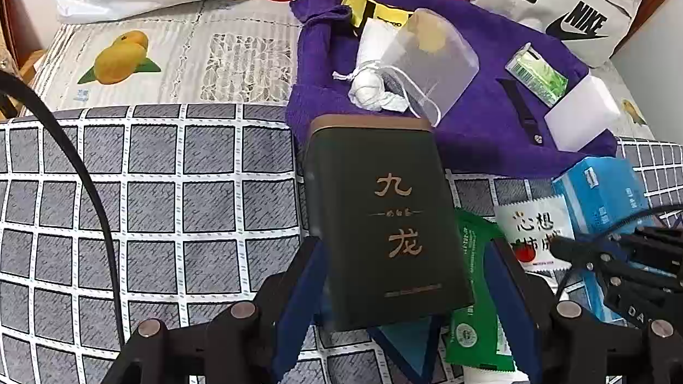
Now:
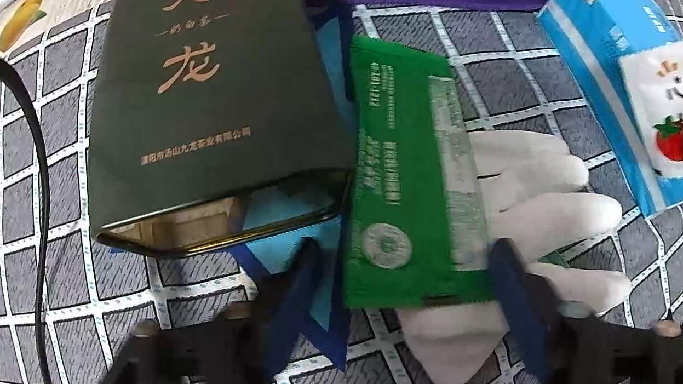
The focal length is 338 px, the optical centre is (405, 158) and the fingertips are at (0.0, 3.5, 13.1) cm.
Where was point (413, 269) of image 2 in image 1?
[476, 349]
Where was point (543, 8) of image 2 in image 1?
[558, 178]
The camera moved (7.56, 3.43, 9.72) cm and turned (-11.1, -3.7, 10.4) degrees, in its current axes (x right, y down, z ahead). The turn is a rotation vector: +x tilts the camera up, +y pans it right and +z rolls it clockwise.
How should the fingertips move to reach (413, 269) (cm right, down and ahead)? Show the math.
Match in image 1: (476, 349)
Lens distortion: too large to triangulate
Depth: about 11.2 cm
Right of the camera = (x - centre x) * depth / focal length = (413 - 405) * 11.2 / 338 = 0.3 cm
Down from the camera = (y - centre y) * depth / focal length = (269 - 158) * 11.2 / 338 = 3.7 cm
Offset = (right, down, depth) - fingertips = (0.3, 3.7, 11.2) - (0.0, 3.5, 13.1) = (0.3, 0.2, -1.9) cm
If I closed now, would that point be between the fingertips? yes
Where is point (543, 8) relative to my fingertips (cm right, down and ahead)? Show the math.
Match in image 1: (558, 178)
Lens distortion: too large to triangulate
Depth: about 20.4 cm
Right of the camera: about 9.6 cm
Down from the camera: about -10.4 cm
Offset = (right, down, depth) - fingertips = (9.6, -10.4, 20.4) - (0.0, 3.5, 13.1) = (9.6, -13.9, 7.3) cm
If I closed now, would that point be between the fingertips? no
